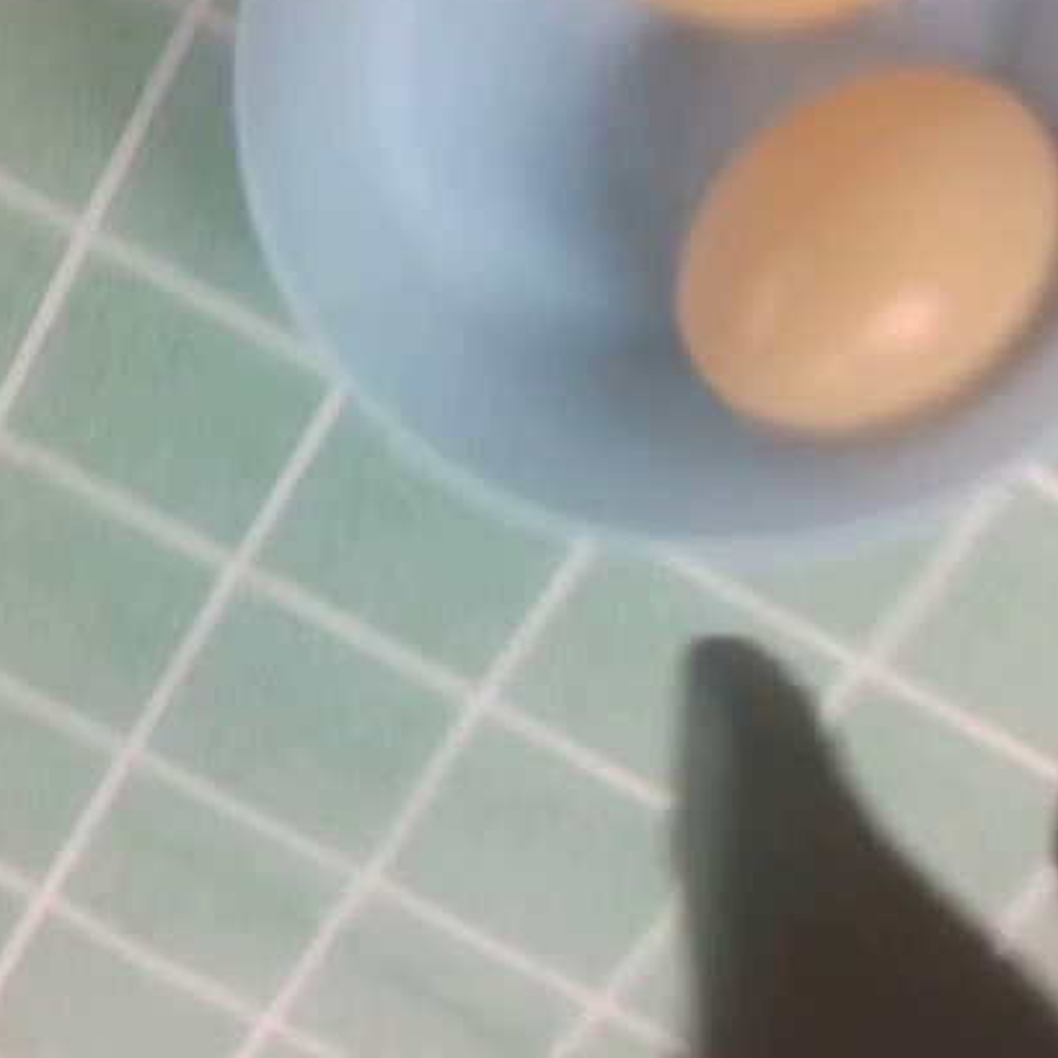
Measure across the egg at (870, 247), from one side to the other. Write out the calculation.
Real size ≈ 4.2 cm
Edges: (800, 107), (947, 401)
Size in pixels = √((947 - 800)² + (401 - 107)²) = 329 px
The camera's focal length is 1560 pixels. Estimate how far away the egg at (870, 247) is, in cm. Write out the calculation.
Distance = focal length · real size / size in pixels = 1560 · 4.2 / 329 = 19.9 cm
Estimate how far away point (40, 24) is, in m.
0.241
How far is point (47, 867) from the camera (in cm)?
29.1
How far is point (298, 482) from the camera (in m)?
0.260
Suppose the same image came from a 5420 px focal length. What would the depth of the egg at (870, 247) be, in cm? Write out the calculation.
Distance = focal length · real size / size in pixels = 5420 · 4.2 / 329 = 69.2 cm
